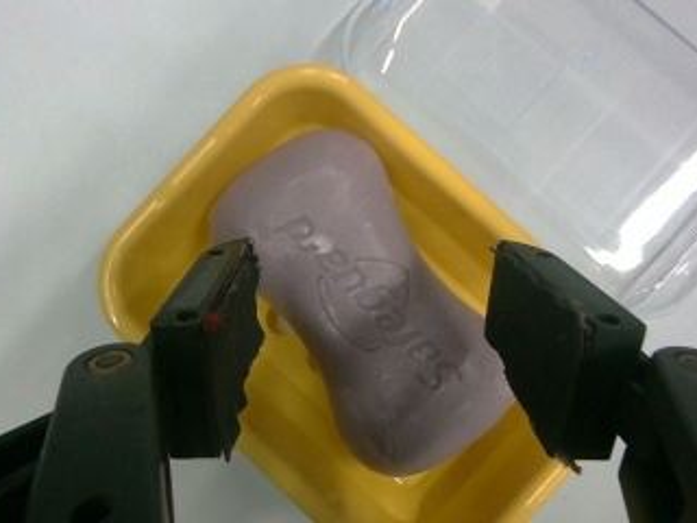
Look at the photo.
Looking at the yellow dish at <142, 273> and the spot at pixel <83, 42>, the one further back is the spot at pixel <83, 42>.
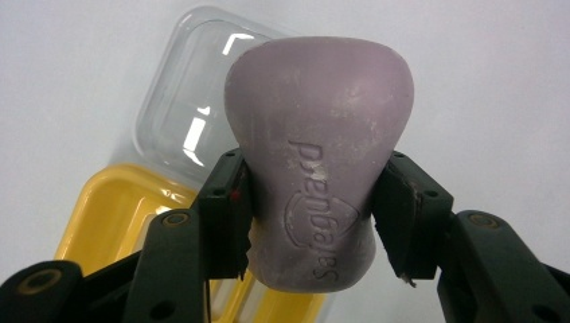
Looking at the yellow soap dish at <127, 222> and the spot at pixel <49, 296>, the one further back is the yellow soap dish at <127, 222>.
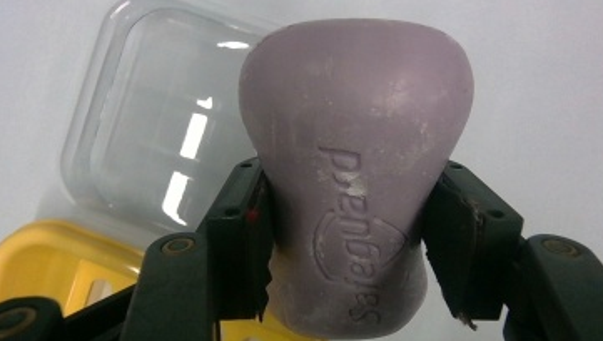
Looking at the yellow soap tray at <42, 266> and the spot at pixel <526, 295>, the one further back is the yellow soap tray at <42, 266>.
